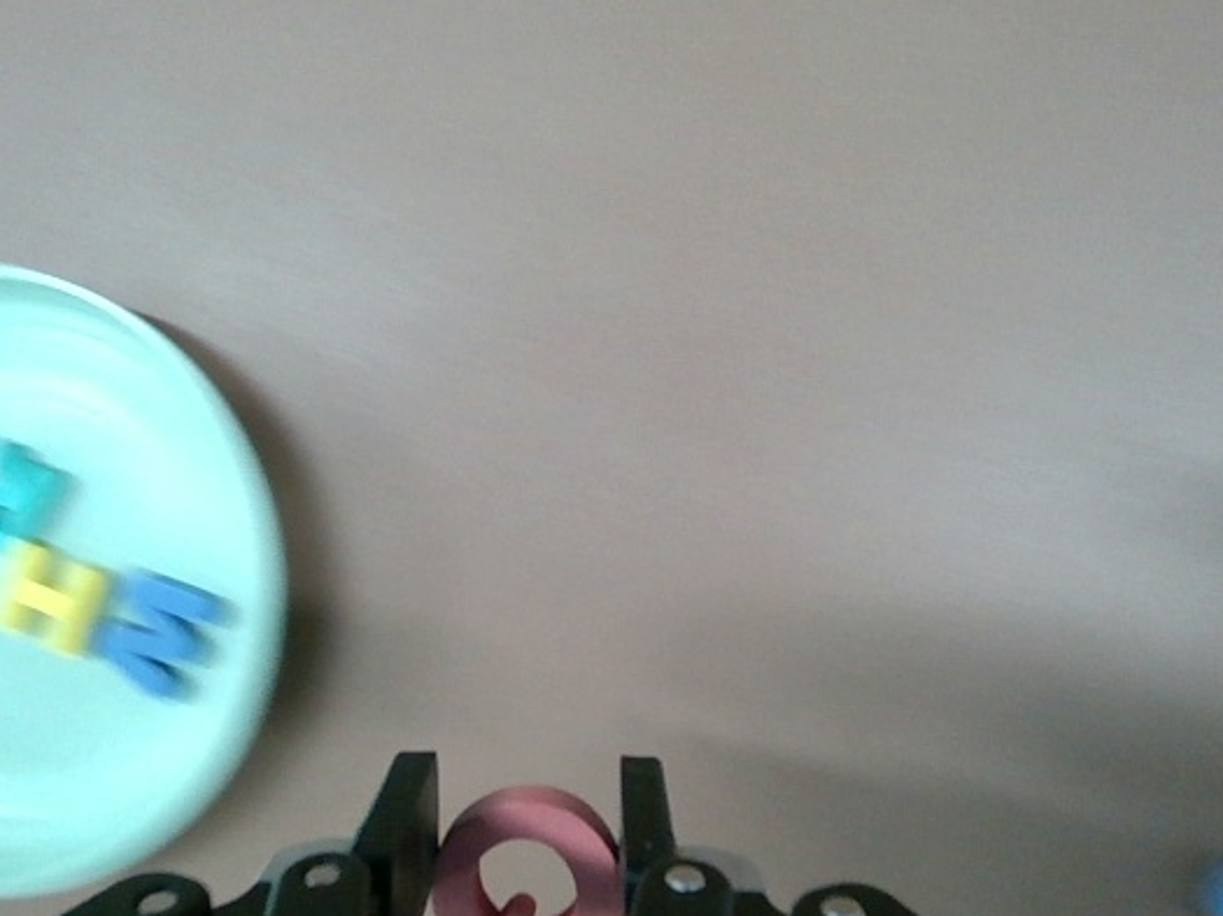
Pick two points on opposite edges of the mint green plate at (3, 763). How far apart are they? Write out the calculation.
Real span ≈ 19.0 cm
Opposite edges: (57, 280), (57, 889)
Apparent span = 889 − 280 = 609 px
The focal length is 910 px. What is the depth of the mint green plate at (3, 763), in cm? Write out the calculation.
Depth = focal length × real span / apparent span = 910 × 19.0 / 609 = 28.4 cm
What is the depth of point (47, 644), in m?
0.304
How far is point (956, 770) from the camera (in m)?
0.291
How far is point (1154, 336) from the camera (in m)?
0.283
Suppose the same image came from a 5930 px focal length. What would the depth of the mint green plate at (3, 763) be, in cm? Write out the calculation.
Depth = focal length × real span / apparent span = 5930 × 19.0 / 609 = 185.0 cm
